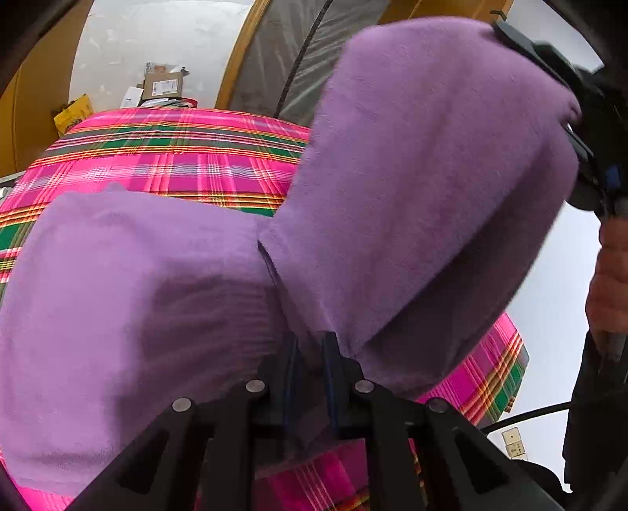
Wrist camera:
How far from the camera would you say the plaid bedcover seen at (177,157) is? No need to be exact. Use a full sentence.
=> From the viewpoint of this photo, the plaid bedcover seen at (177,157) is 25 cm away.
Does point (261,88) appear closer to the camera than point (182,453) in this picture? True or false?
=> False
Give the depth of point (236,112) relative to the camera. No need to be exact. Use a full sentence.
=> The z-distance from the camera to point (236,112) is 48 cm.
